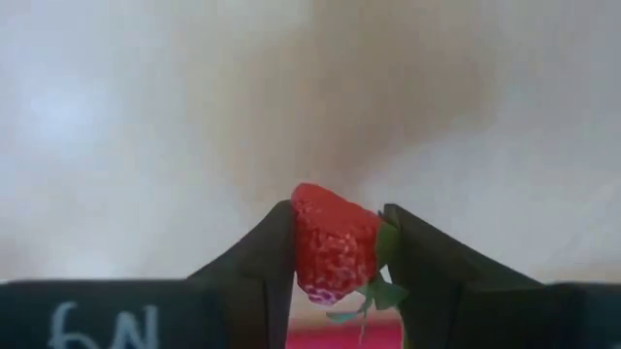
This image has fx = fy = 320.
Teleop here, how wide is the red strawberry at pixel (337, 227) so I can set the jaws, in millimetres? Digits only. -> 22
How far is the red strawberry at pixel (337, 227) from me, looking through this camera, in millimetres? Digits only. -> 86
